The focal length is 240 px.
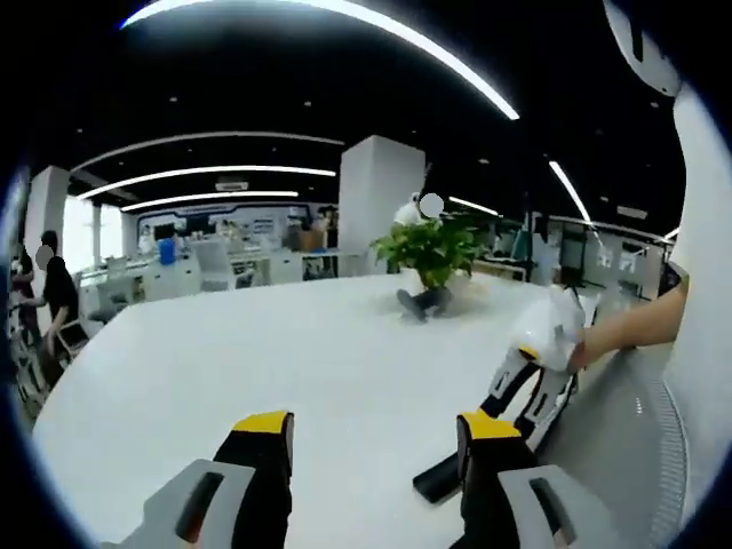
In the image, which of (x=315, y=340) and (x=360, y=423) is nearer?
(x=360, y=423)

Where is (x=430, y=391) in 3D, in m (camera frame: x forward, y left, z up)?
(0.368, -0.085, -0.160)

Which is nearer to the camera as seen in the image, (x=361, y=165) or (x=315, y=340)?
(x=315, y=340)

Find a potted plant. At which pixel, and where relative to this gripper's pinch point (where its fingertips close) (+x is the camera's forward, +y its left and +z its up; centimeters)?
(432,252), offset (59.7, -16.9, 17.9)

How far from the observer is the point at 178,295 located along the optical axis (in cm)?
185.1

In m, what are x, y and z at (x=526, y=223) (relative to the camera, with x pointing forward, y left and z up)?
(1.542, -1.132, 0.539)

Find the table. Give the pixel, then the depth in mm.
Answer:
[285,353], 474 mm

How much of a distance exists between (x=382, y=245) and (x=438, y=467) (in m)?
0.70

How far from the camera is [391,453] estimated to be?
244 millimetres

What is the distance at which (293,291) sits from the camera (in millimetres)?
996

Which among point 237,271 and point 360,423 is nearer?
point 360,423

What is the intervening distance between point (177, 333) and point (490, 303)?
108.2 cm

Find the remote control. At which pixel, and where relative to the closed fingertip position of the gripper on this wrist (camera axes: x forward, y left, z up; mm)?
(440, 479), offset (64, -66, -140)

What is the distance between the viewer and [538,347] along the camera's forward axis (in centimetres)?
18.8

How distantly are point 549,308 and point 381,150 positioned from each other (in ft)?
10.60

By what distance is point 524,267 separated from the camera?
4.990ft

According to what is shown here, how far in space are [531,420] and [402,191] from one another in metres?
3.23

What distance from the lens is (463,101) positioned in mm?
1803

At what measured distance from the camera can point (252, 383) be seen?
35.9cm

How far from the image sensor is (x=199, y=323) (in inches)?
22.92
